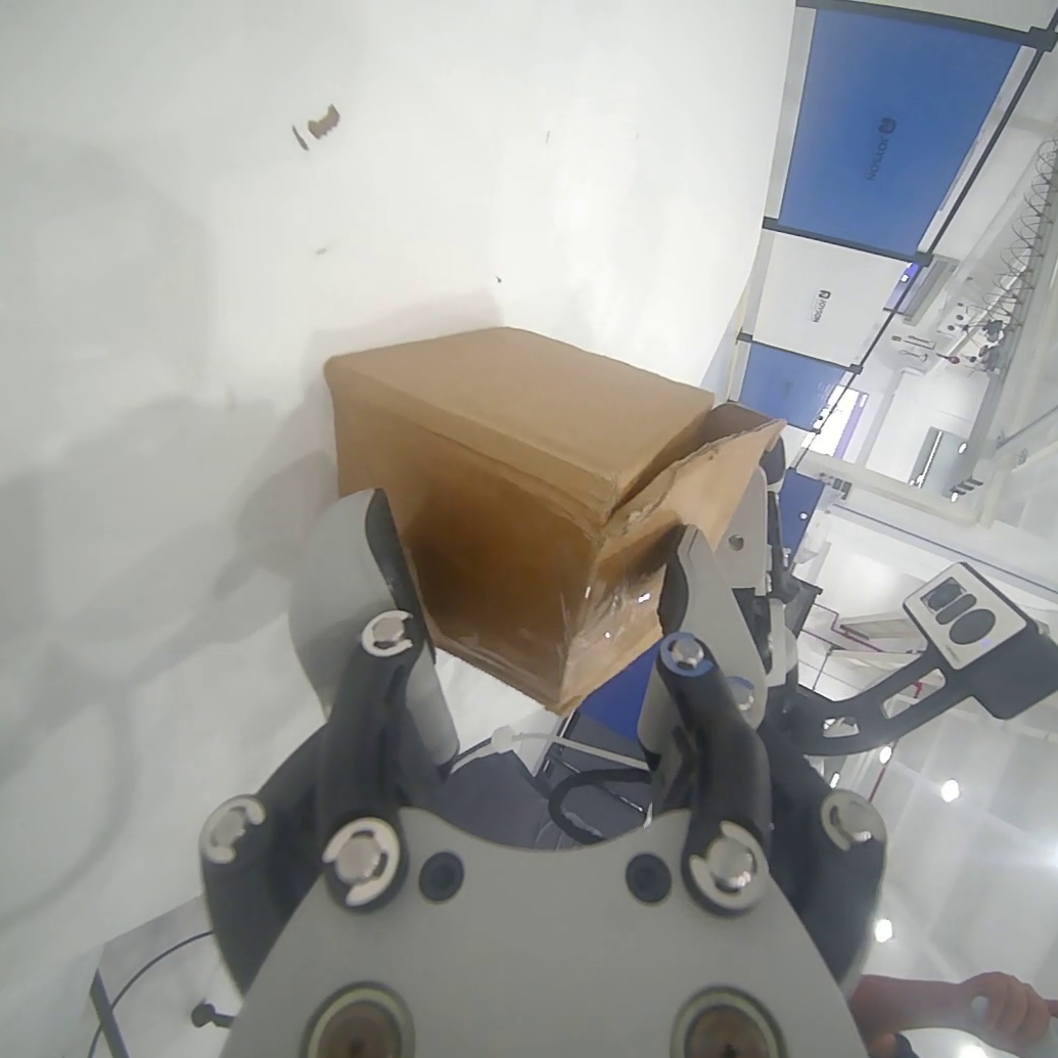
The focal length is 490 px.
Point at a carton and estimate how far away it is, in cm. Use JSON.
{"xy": [520, 490], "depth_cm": 10.4}
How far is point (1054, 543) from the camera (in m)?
4.176
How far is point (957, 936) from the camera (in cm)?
418.5
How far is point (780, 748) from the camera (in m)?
0.083
